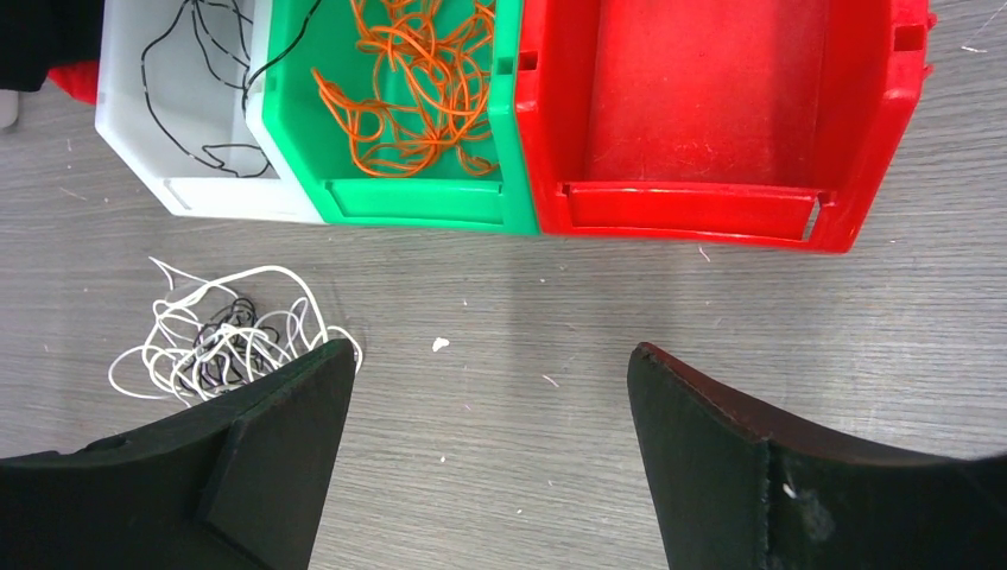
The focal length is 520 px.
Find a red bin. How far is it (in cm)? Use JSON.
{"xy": [715, 112], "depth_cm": 23.0}
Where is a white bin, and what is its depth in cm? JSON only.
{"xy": [197, 106], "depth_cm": 29.5}
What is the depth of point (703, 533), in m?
0.096
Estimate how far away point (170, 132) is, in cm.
28.2
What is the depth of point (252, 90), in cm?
23.1
